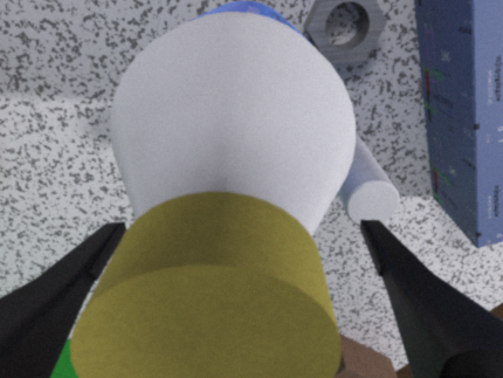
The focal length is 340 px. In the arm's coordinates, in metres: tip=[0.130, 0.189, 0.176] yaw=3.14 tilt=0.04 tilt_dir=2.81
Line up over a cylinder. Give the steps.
Cylinder: at (367, 189)
Where the gripper would land: (248, 124)
Offset right in the image ≈ 0.056 m
Offset up in the image ≈ -0.003 m
Image right, in the arm's axes = (cos(yaw), sin(yaw)) = (cos(3.14), sin(3.14)) = (-1.000, 0.002)
Image up, in the arm's axes = (-sin(yaw), cos(yaw)) = (-0.002, -1.000)
Move = offset right · image right + offset up · image up = 0.056 · (-1.000, 0.002) + (-0.003) · (-0.002, -1.000) = (-0.056, 0.003) m
New position = tip + move = (0.130, 0.189) + (-0.056, 0.003) = (0.074, 0.192) m
Length of the move = √((-0.056)² + 0.003²) = 0.056 m
Lined up before the move (within 0.02 m)? 0.056 ≥ 0.02, so no
